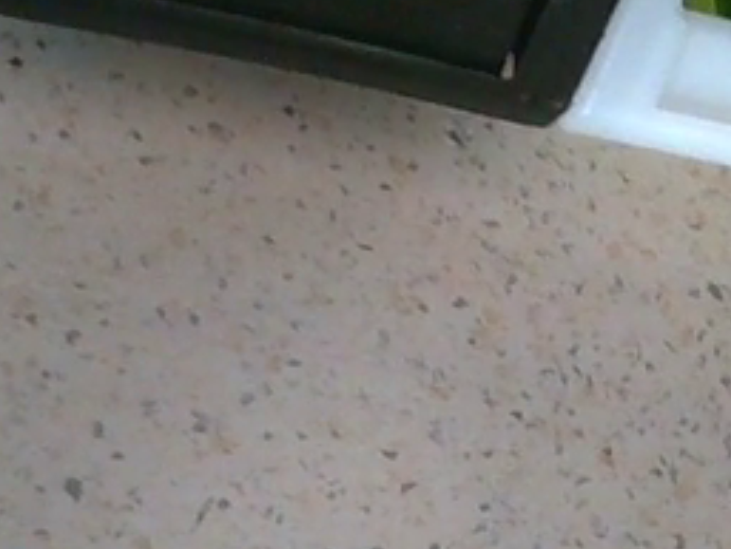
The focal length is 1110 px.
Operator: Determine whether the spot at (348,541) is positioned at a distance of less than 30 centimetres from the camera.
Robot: yes
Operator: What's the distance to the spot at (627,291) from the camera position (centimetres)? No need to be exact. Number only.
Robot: 26
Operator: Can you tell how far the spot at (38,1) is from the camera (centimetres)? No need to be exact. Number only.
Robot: 19
